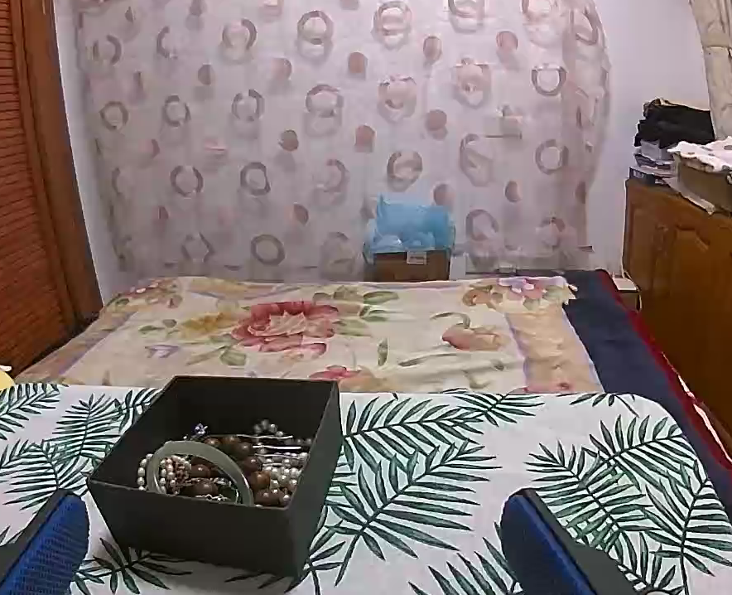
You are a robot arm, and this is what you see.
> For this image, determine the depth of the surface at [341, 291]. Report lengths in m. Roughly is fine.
About 1.5 m
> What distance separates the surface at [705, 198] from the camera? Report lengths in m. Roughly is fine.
About 1.5 m
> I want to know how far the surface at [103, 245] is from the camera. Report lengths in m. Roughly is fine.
About 2.3 m
